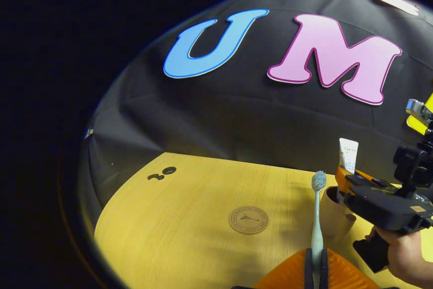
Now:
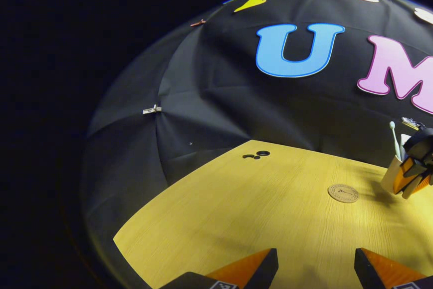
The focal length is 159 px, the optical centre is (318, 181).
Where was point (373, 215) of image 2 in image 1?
[283, 250]
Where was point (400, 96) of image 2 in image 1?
[326, 83]
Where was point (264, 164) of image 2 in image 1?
[166, 186]
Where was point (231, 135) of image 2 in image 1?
[146, 150]
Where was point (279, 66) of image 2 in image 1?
[183, 65]
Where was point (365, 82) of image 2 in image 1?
[278, 69]
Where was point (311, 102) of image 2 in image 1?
[216, 103]
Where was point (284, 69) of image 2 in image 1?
[186, 68]
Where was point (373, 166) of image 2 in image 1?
[298, 172]
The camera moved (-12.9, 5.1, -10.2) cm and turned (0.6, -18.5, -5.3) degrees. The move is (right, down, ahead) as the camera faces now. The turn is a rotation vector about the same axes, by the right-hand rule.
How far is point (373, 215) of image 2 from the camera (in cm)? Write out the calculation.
Match in image 1: (283, 250)
Lens distortion: too large to triangulate
Estimated depth ≈ 37.9 cm
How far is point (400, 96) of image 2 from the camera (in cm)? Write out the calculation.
Match in image 1: (326, 83)
Lens distortion: too large to triangulate
Estimated depth ≈ 45.1 cm
